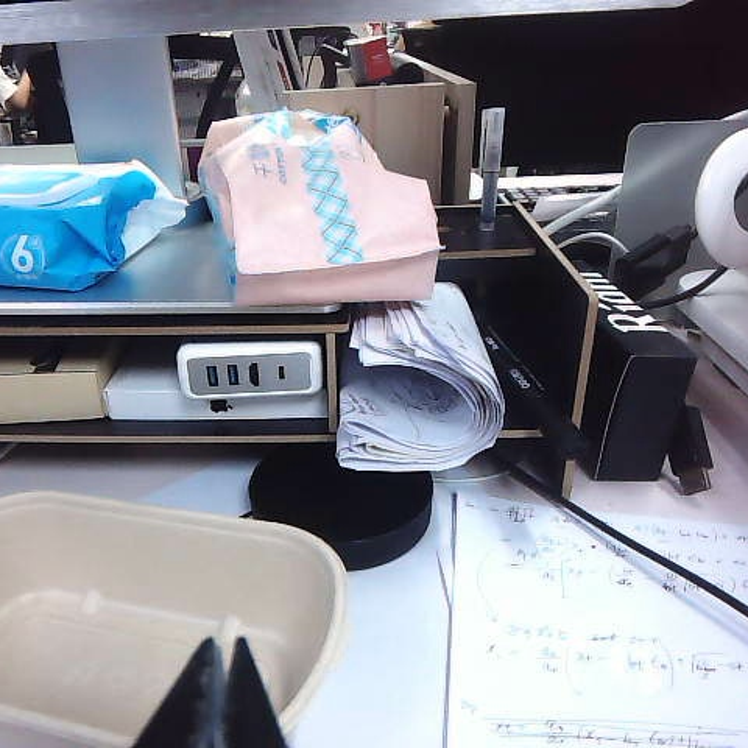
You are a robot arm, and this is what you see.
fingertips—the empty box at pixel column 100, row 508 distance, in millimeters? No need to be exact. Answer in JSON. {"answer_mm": 248}
